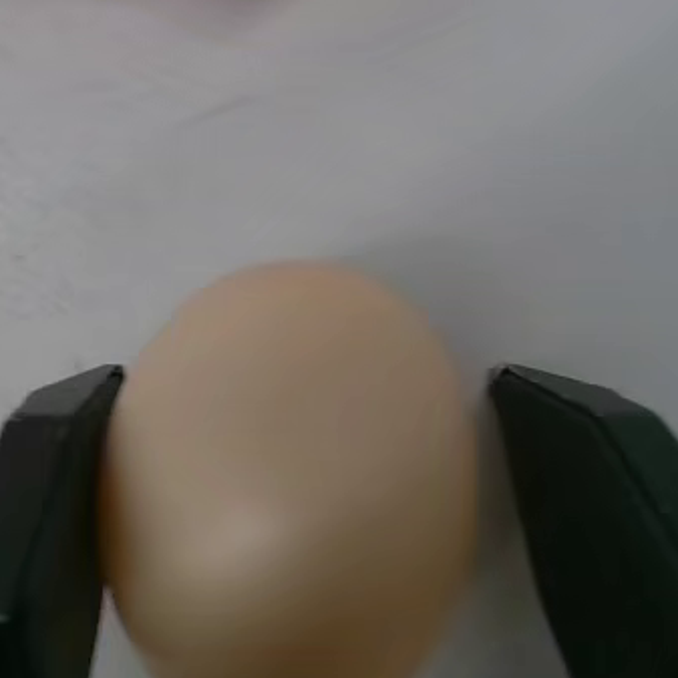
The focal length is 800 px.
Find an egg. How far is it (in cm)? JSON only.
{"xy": [286, 512], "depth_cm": 7.1}
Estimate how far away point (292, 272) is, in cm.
8.9
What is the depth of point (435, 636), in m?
0.076
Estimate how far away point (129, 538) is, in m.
0.077
